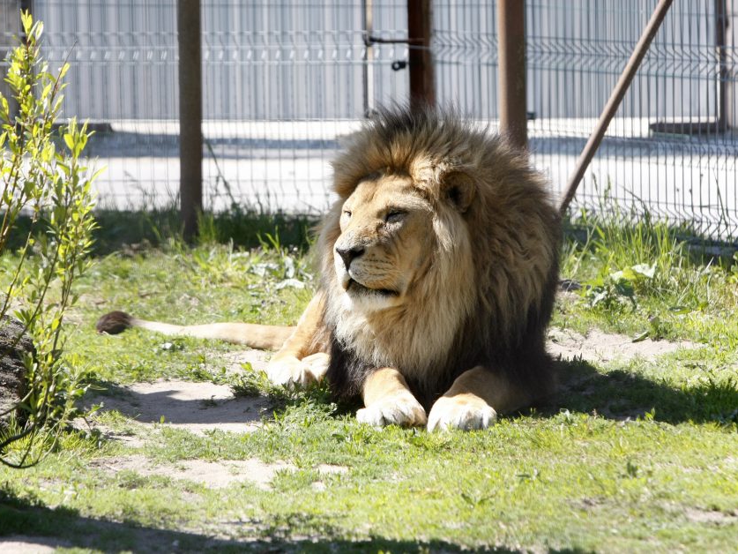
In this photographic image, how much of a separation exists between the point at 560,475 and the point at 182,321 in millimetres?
6583

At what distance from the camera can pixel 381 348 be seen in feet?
31.2

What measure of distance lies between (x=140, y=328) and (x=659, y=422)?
4.84 meters

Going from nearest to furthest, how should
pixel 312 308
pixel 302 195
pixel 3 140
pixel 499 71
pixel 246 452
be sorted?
pixel 3 140
pixel 246 452
pixel 312 308
pixel 499 71
pixel 302 195

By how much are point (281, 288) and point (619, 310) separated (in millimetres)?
2849

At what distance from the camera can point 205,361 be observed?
1163 cm

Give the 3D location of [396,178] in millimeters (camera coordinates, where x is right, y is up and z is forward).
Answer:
(121, 437, 9476)

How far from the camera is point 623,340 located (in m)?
11.9

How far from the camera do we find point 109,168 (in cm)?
2448

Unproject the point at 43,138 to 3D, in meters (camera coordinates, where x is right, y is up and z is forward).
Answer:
(-1.03, 0.44, 6.73)

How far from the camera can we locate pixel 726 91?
20602mm

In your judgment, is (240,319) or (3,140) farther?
(240,319)

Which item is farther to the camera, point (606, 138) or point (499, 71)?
point (606, 138)

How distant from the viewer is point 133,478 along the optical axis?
756cm

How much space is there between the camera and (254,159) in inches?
922

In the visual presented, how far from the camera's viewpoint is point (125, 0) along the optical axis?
21756 mm

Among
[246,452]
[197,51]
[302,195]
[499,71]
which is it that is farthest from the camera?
[302,195]

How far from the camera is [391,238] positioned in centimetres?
901

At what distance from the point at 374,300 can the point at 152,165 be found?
1220 centimetres

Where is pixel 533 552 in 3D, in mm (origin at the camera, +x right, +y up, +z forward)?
(456, -767, 5936)

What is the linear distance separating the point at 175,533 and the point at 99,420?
2.90 metres

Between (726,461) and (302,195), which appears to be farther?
(302,195)

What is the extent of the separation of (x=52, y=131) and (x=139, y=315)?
6.93m
